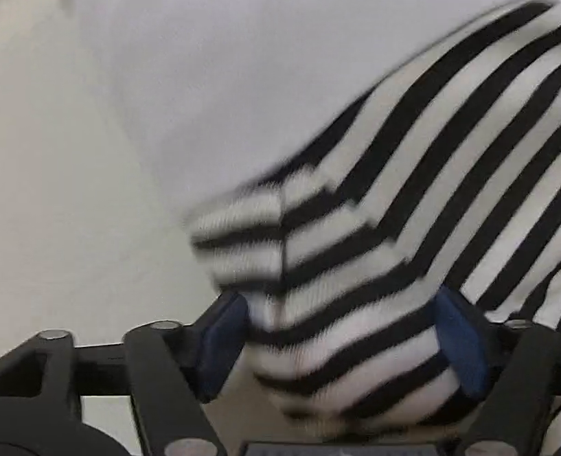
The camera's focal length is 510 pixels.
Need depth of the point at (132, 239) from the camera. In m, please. 0.201 m
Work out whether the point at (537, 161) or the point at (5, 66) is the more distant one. The point at (5, 66)
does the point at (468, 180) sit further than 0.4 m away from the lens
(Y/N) N
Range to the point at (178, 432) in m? 0.069 m
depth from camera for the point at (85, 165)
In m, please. 0.212 m
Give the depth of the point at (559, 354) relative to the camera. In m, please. 0.086 m
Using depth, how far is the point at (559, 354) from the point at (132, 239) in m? 0.163 m
